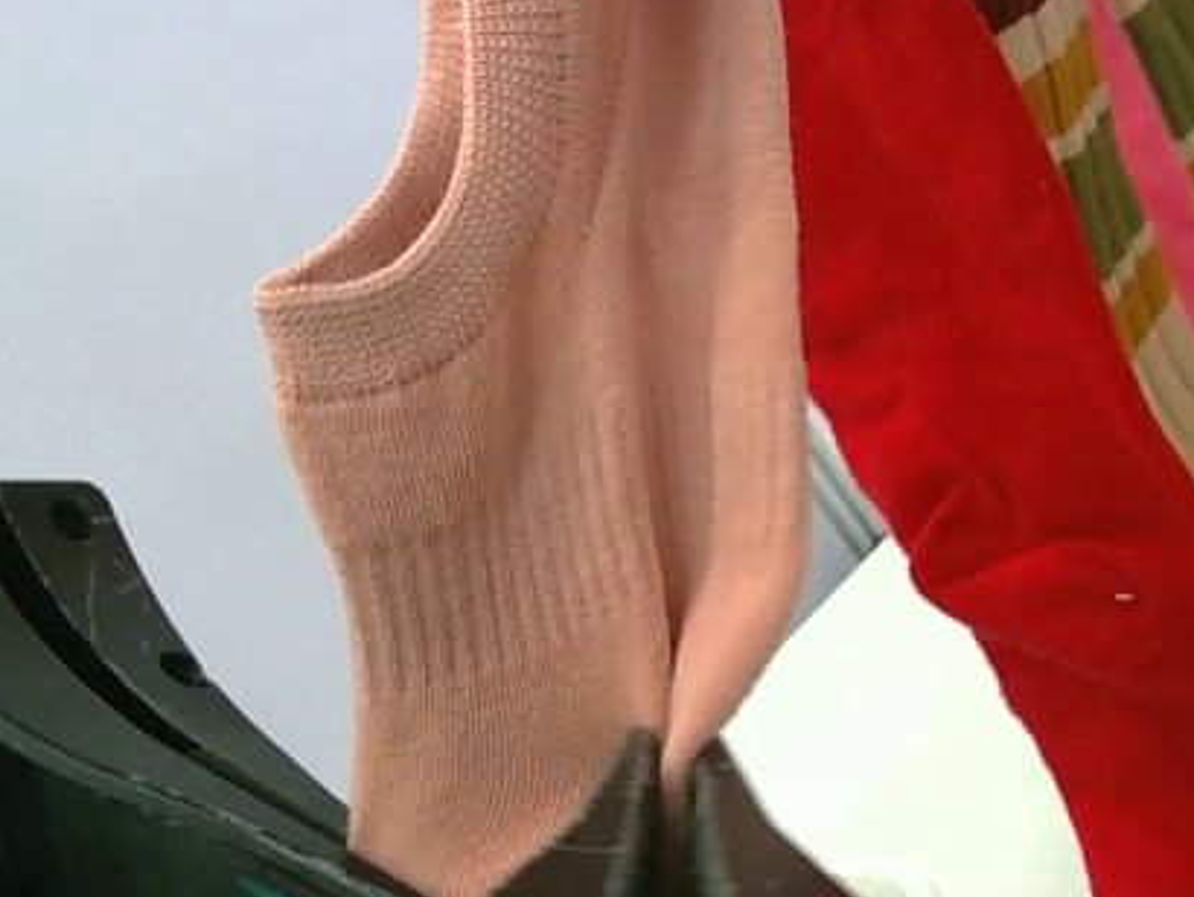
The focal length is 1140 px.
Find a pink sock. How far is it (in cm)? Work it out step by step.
Position in the image: (543, 374)
Endpoints: (281, 410), (801, 380)
Size in the image = sqrt((801 - 281)^2 + (410 - 380)^2) = 521 px
Real size ≈ 6.1 cm
Distance from the camera = focal length * real size / size in the image = 1140 * 6.1 / 521 = 13.3 cm
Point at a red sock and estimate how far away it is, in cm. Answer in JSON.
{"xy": [1125, 592], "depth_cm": 20.8}
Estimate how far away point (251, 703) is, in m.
0.83
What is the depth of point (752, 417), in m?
0.13
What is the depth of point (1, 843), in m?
0.16
